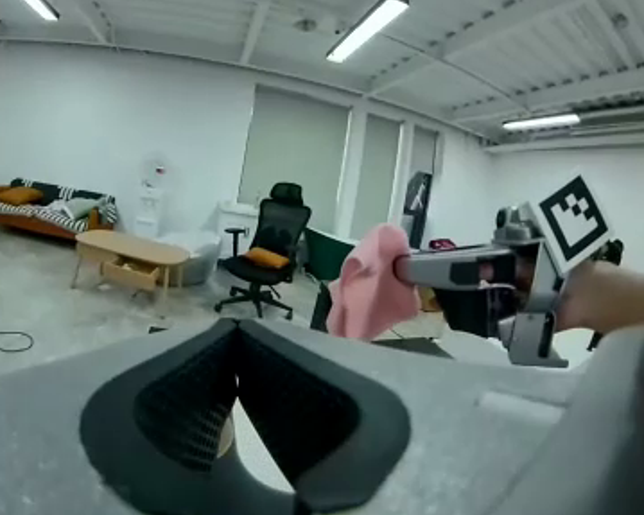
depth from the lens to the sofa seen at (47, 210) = 2.0 m
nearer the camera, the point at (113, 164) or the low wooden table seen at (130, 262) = the low wooden table seen at (130, 262)
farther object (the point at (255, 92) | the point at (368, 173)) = the point at (368, 173)
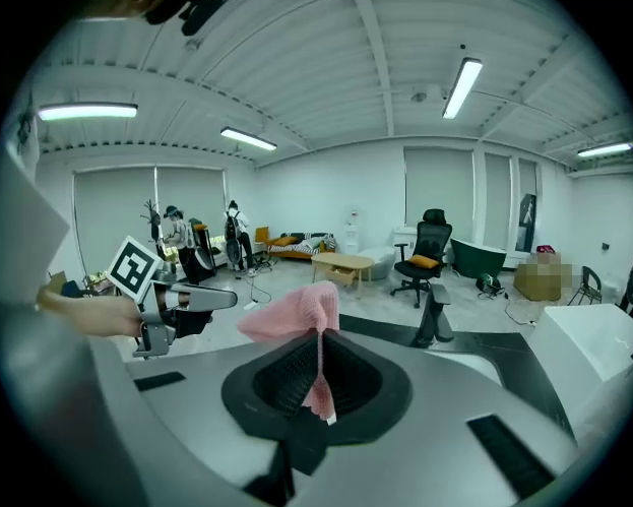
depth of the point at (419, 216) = 2.8 m
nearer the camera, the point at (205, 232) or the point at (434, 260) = the point at (434, 260)
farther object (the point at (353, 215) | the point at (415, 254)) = the point at (353, 215)
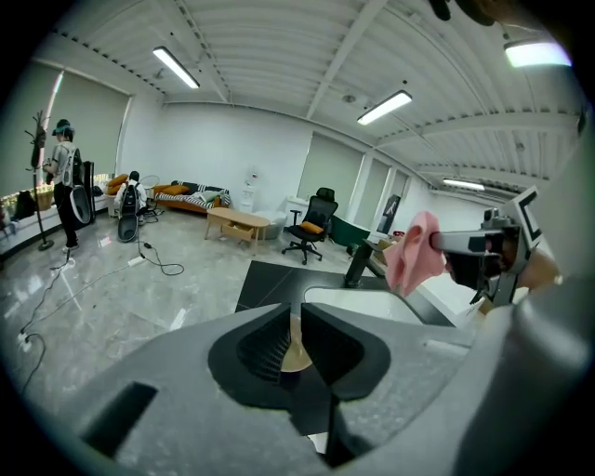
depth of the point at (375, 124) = 2.3 m
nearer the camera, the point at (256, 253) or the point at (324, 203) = the point at (256, 253)
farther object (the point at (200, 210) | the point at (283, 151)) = the point at (283, 151)
